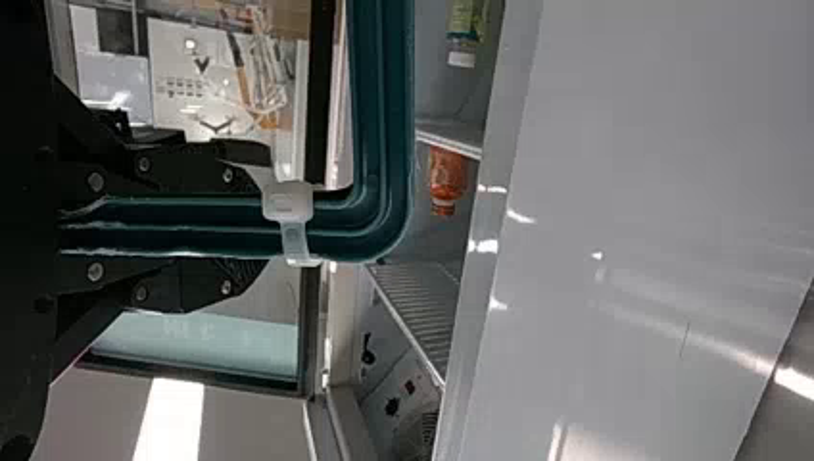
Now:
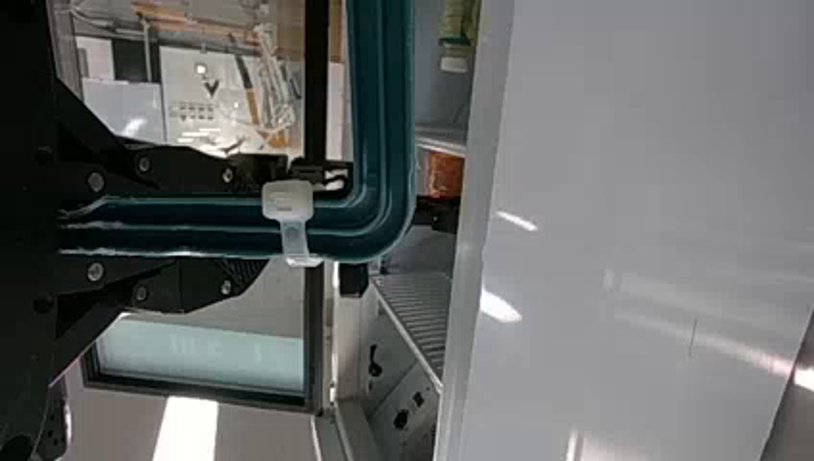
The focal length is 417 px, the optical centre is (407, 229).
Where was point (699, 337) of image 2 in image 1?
[691, 336]
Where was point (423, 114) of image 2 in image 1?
[425, 106]
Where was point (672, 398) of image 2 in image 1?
[662, 395]
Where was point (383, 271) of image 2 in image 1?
[379, 261]
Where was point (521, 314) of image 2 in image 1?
[527, 314]
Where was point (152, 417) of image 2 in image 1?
[136, 402]
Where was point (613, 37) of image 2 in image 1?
[632, 47]
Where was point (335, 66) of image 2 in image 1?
[336, 49]
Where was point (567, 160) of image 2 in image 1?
[580, 167]
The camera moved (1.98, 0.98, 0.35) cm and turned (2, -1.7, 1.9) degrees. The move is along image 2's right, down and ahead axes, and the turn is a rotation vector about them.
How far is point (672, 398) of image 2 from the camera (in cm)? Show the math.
Match in image 1: (662, 395)
Lens distortion: small
Without the rotation = (662, 395) rotated by (-2, 1.7, -1.9) degrees = (689, 406)
Parallax in x = 689 - 672 = 17 px
Pixels from centre = 689 - 407 = 282 px
Depth = (focal length * move right - pixels from centre * move ahead) / parallax = (417 * 1.98 - 282 * 0.35) / 17 = (825.66 - 98.7) / 17 = 726.96 / 17 = 42.8 cm
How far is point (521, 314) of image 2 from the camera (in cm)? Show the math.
Match in image 1: (527, 314)
Lens distortion: small
Without the rotation = (527, 314) rotated by (-2, 1.7, -1.9) degrees = (545, 326)
Parallax in x = 545 - 521 = 24 px
Pixels from centre = 545 - 407 = 138 px
Depth = (focal length * move right - pixels from centre * move ahead) / parallax = (417 * 1.98 - 138 * 0.35) / 24 = (825.66 - 48.3) / 24 = 777.36 / 24 = 32.4 cm
